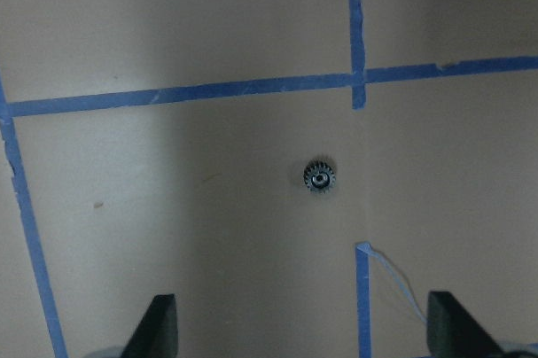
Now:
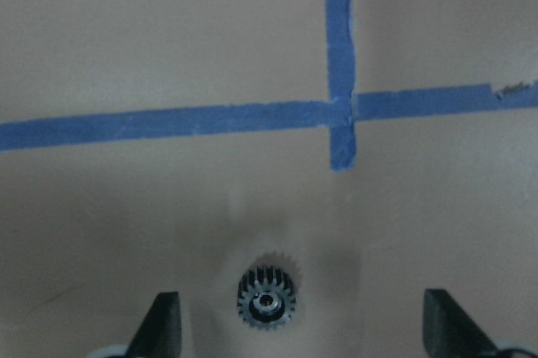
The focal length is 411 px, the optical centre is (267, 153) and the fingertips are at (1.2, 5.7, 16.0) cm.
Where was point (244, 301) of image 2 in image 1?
[308, 177]
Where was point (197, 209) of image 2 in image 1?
[283, 131]
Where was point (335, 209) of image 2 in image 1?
[355, 130]
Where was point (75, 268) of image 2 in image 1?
[219, 163]
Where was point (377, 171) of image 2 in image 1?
[376, 109]
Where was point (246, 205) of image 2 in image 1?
[309, 128]
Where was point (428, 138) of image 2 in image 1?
[403, 92]
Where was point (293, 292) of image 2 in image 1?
[333, 173]
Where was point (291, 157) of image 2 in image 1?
[332, 102]
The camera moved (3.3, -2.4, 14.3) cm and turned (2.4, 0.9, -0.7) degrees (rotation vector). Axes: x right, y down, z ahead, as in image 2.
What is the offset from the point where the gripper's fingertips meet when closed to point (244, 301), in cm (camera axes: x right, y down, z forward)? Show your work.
In image 1: (308, 177)
Lens distortion: small
With the camera's turn undone = (308, 177) rotated by (-2.4, -0.9, 0.7) degrees = (301, 195)
Parallax in y = 195 − 301 = -106 px
Pixels from centre = 195 − 153 = 42 px
Depth = (focal length × move down − pixels from centre × move ahead) / parallax = (411 × (-2.4) − 42 × 14.3) / (-106) = (-986.4 − 600.6) / (-106) = -1587 / (-106) = 15.0 cm
Right of the camera = (x − centre x) × depth / focal length = (244 − 267) × 15.0 / 411 = -0.8 cm
Down from the camera = (y − centre y) × depth / focal length = (301 − 153) × 15.0 / 411 = 5.4 cm
Offset = (right, down, depth) − fingertips = (-0.8, 5.4, 15.0) − (1.2, 5.7, 16.0) = (-2.0, -0.3, -1.0) cm
Would closing now pinch that exact spot? maybe
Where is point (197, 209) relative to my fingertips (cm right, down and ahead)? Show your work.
In image 1: (283, 131)
Lens distortion: small
With the camera's turn undone = (283, 131) rotated by (-2.4, -0.9, 0.7) degrees = (277, 148)
Parallax in x = 277 − 197 = 80 px
Pixels from centre = 277 − 267 = 10 px
Depth = (focal length × move right − pixels from centre × move ahead) / parallax = (411 × 3.3 − 10 × 14.3) / 80 = (1356.3 − 143) / 80 = 1213.3 / 80 = 15.2 cm
Right of the camera = (x − centre x) × depth / focal length = (197 − 267) × 15.2 / 411 = -2.6 cm
Down from the camera = (y − centre y) × depth / focal length = (209 − 153) × 15.2 / 411 = 2.1 cm
Offset = (right, down, depth) − fingertips = (-2.6, 2.1, 15.2) − (1.2, 5.7, 16.0) = (-3.8, -3.6, -0.8) cm
Would closing now pinch that exact spot? no
